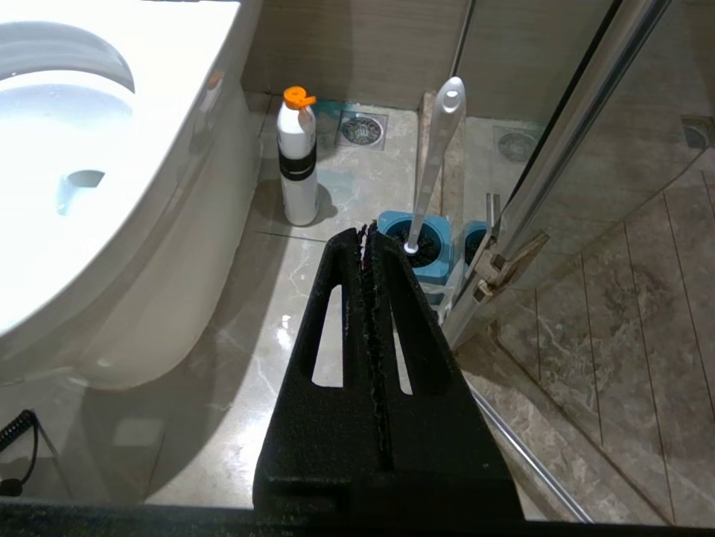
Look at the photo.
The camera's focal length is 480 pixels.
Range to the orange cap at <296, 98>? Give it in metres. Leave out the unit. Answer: 0.638
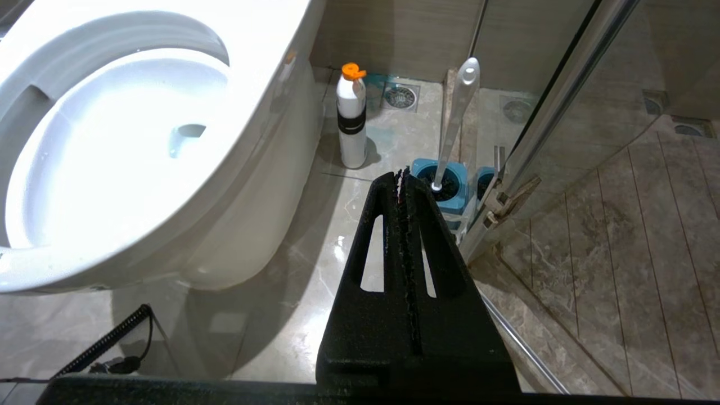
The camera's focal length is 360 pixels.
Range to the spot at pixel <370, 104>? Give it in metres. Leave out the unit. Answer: 0.962
